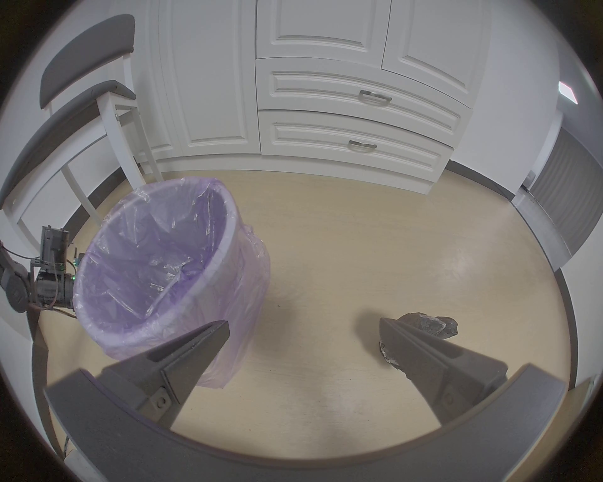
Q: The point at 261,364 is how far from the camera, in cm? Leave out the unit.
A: 26.0
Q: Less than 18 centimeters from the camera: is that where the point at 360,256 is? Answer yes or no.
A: no
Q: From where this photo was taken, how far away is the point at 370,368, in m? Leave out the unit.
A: 0.257
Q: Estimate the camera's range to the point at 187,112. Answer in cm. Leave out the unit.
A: 46.2
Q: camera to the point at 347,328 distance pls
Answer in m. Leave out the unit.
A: 0.310
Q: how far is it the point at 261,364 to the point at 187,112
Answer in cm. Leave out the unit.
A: 87.3
